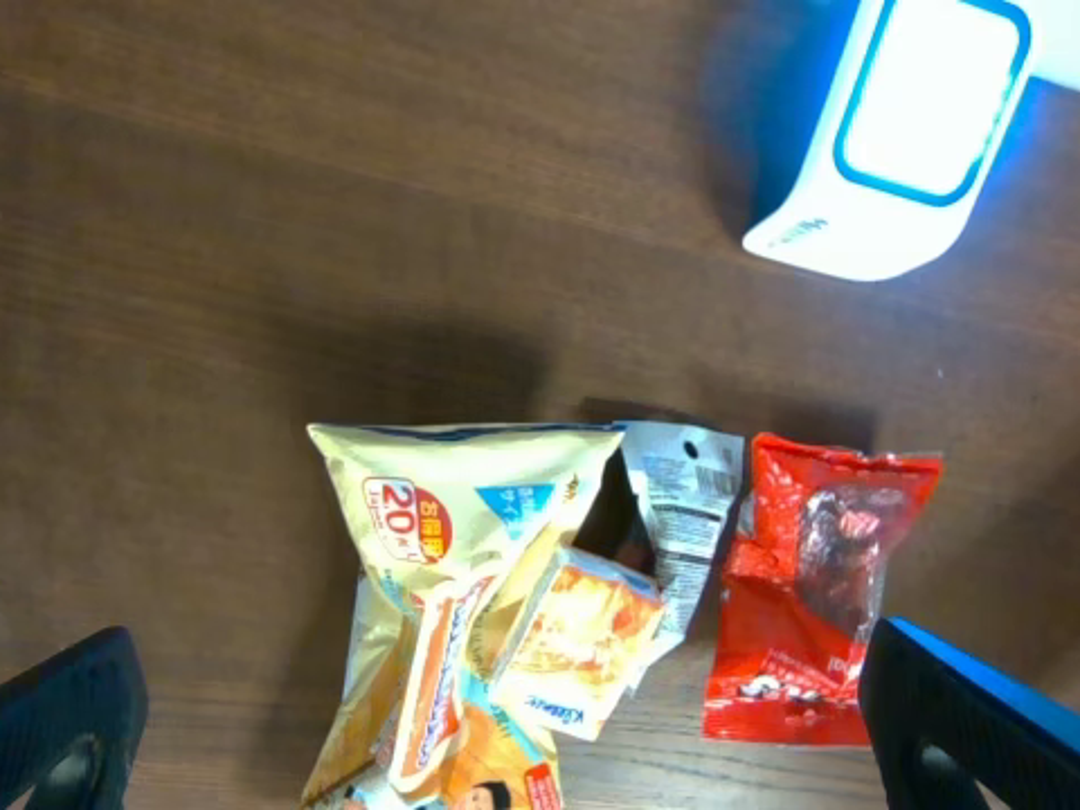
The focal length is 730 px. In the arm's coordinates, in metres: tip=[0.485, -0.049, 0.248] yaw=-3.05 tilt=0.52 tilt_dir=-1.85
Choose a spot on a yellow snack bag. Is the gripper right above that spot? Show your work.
Yellow snack bag: pixel (464, 498)
Going straight down, the gripper lands at: (402, 507)
Error right in the picture ~ 0.024 m
Error up in the picture ~ 0.003 m
Picture right, in the arm's axes = (cos(yaw), sin(yaw)) = (cos(-3.05), sin(-3.05)) = (-0.996, -0.091)
Picture up, in the arm's axes = (-sin(yaw), cos(yaw)) = (0.091, -0.996)
Move = error right * picture right + error up * picture up = 0.024 * (-0.996, -0.091) + 0.003 * (0.091, -0.996) = (-0.024, -0.005) m
Target = tip + move = (0.485, -0.049) + (-0.024, -0.005) = (0.461, -0.054) m
Distance to move = sqrt((-0.024)**2 + (-0.005)**2) = 0.025 m
Lined up (within 0.02 m)? 0.025 >= 0.02, so no
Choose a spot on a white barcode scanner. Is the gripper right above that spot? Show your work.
White barcode scanner: pixel (934, 68)
Going straight down, the gripper lands at: (402, 507)
Error right in the picture ~ 0.226 m
Error up in the picture ~ 0.190 m
Picture right, in the arm's axes = (cos(yaw), sin(yaw)) = (cos(-3.05), sin(-3.05)) = (-0.996, -0.091)
Picture up, in the arm's axes = (-sin(yaw), cos(yaw)) = (0.091, -0.996)
Move = error right * picture right + error up * picture up = 0.226 * (-0.996, -0.091) + 0.190 * (0.091, -0.996) = (-0.208, -0.210) m
Target = tip + move = (0.485, -0.049) + (-0.208, -0.210) = (0.277, -0.259) m
Distance to move = sqrt((-0.208)**2 + (-0.210)**2) = 0.296 m
Lined up (within 0.02 m)? 0.296 >= 0.02, so no
